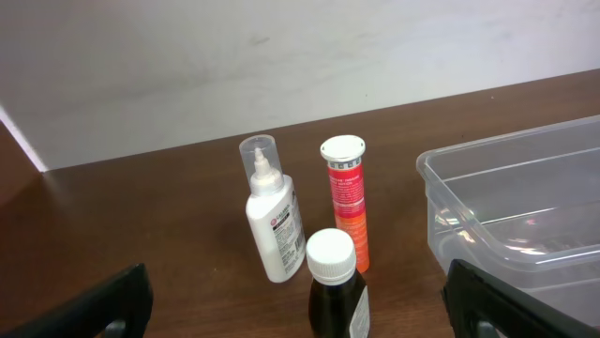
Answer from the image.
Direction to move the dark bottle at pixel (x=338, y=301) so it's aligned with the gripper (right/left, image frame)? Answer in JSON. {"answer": "left"}
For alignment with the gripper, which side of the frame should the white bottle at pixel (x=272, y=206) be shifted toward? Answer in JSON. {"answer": "right"}
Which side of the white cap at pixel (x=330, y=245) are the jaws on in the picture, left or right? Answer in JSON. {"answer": "left"}
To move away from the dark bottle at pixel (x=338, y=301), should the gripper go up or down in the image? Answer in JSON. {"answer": "up"}
